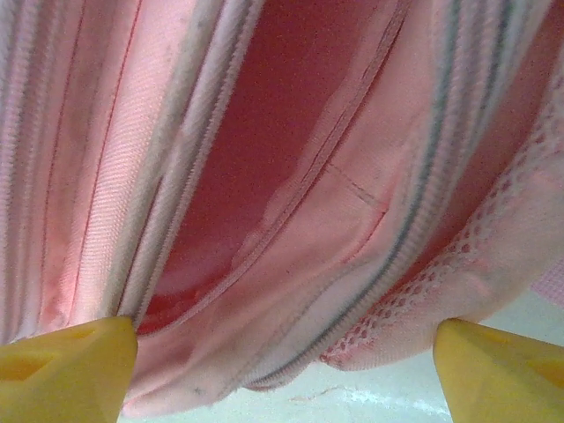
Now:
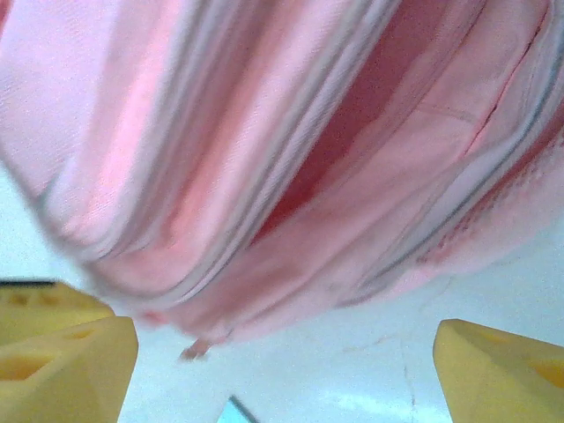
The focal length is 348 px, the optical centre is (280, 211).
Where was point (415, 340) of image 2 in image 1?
[362, 395]
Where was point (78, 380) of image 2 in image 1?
on the gripper
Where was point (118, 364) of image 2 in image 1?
on the gripper
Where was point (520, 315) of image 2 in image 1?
hidden
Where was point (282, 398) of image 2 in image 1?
out of view
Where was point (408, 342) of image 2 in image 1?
[355, 396]
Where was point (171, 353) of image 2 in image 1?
hidden
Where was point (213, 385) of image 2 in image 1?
out of view
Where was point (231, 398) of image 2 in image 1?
out of view
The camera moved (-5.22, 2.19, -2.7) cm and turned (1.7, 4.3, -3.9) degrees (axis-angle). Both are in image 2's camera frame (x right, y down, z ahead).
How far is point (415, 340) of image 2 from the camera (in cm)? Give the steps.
In image 1: (362, 395)
Lens distortion: small
Without the rotation = (362, 395) rotated by (-1.7, -4.3, 3.9) degrees = (323, 410)
Disparity in x = 323 − 415 = -92 px
Pixels from centre = 323 − 280 = 43 px
Depth = (focal length × move right − pixels from centre × move ahead) ÷ disparity = (348 × (-5.22) − 43 × (-2.7)) ÷ (-92) = (-1816.56 − (-116.1)) ÷ (-92) = -1700.46 ÷ (-92) = 18.5 cm
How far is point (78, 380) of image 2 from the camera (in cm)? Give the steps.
In image 1: it moves with the camera, so can't triangulate
Depth by eye ≈ 7.0 cm
